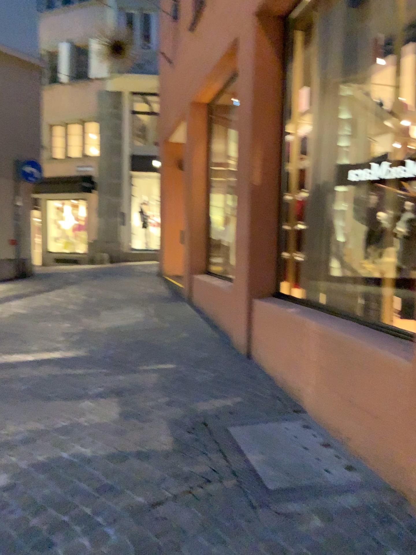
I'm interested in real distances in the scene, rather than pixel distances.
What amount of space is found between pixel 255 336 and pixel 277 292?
1.49ft

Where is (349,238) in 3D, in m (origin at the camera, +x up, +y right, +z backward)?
(0.26, 1.13, -3.70)

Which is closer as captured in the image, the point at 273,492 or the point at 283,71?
the point at 273,492

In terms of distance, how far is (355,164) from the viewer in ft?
11.6

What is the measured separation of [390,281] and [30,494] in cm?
276

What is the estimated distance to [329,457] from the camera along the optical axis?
8.46 feet

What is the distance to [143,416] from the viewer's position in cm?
315

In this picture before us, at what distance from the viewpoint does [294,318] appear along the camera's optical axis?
11.3 feet

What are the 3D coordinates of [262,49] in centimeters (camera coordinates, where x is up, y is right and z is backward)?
(204, 51, -427)

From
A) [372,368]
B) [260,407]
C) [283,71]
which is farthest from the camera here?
[283,71]

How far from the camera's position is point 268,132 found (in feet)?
14.2

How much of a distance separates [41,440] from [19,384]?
3.83ft

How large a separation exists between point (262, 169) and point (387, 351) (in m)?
2.47

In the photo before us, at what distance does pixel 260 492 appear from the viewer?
2.24m

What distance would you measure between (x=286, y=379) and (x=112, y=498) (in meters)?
1.77

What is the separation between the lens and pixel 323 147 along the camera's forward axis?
12.9 ft

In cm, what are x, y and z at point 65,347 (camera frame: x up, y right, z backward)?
(-80, -150, -491)

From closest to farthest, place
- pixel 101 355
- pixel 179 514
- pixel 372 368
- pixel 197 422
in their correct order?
pixel 179 514, pixel 372 368, pixel 197 422, pixel 101 355

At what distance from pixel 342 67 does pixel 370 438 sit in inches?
107

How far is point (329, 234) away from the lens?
149 inches

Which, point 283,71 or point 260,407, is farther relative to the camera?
point 283,71

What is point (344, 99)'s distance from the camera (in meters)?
3.60

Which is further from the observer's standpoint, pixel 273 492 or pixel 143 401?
pixel 143 401
